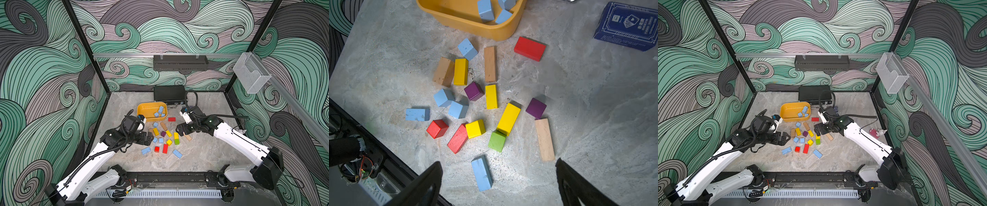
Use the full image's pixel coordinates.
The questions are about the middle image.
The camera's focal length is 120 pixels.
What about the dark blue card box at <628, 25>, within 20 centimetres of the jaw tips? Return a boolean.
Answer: false
